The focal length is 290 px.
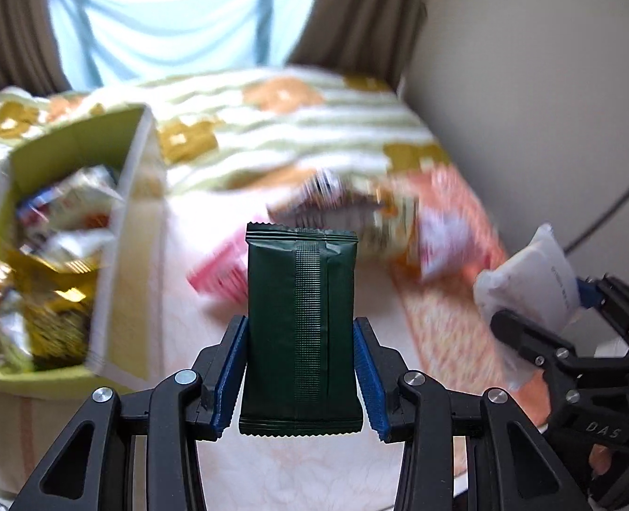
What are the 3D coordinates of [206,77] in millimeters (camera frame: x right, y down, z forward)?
(-401, -680, 891)

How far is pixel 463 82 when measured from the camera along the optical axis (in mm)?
820

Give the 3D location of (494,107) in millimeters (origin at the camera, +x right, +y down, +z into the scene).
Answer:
(596, -478, 721)

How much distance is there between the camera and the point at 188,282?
28.8cm

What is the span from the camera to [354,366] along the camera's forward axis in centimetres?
10.6

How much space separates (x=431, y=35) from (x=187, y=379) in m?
1.375

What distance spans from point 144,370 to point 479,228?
16.40 inches

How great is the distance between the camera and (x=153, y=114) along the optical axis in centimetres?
25.1

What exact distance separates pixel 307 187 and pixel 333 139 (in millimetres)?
549

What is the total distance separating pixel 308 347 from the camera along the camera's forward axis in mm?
109

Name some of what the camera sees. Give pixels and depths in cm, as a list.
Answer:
- green open box (132,226): 19.4 cm
- dark green snack packet (301,329): 11.0 cm

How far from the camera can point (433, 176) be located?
0.445 meters

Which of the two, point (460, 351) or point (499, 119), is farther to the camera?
point (499, 119)

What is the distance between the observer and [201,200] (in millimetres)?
357

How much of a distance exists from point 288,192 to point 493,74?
0.861 meters

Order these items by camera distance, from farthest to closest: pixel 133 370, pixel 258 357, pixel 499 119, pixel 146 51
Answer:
pixel 146 51 > pixel 499 119 > pixel 133 370 > pixel 258 357

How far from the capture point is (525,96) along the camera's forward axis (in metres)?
0.585

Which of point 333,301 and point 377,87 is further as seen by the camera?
point 377,87
